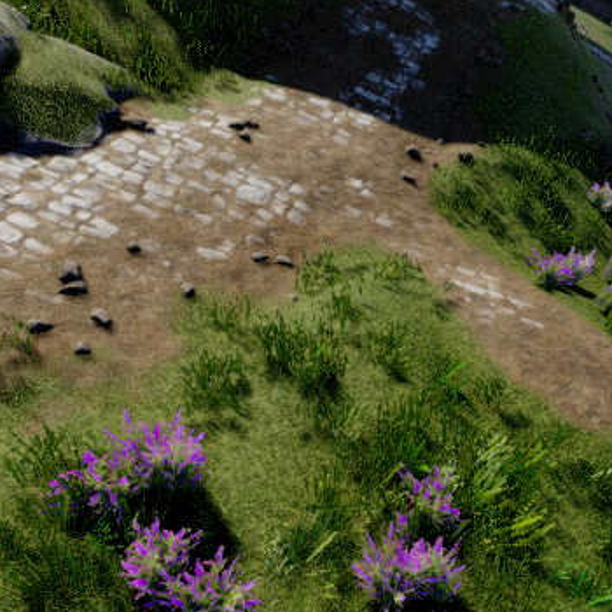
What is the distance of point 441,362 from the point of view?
660 cm

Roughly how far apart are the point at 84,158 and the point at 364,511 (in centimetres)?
671

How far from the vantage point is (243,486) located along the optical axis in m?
4.96

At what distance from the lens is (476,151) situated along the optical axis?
1209cm

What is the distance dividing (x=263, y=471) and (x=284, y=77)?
9.72 meters

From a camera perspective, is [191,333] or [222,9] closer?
[191,333]

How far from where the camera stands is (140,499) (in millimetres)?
4637

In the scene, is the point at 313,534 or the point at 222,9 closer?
the point at 313,534

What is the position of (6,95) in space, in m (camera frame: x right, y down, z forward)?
(-3.93, -2.72, 8.79)

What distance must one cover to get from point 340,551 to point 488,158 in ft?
31.9

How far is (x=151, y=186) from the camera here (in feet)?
29.2

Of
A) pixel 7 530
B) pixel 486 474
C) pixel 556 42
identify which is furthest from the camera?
pixel 556 42

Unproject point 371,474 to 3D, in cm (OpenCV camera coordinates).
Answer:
(61, 157, 497)

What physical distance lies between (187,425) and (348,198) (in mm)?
5776

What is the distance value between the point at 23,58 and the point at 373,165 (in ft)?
18.4

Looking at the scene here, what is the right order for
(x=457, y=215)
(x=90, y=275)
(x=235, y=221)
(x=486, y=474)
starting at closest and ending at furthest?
(x=486, y=474)
(x=90, y=275)
(x=235, y=221)
(x=457, y=215)

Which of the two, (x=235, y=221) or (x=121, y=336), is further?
(x=235, y=221)

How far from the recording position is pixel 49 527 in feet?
14.1

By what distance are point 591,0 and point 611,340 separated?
56.8 meters

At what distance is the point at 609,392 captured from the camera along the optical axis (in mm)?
6583

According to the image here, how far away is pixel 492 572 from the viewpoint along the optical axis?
4.20 m

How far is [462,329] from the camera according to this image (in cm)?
716

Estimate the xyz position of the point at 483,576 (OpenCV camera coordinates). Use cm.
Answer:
(145, 221, 415)
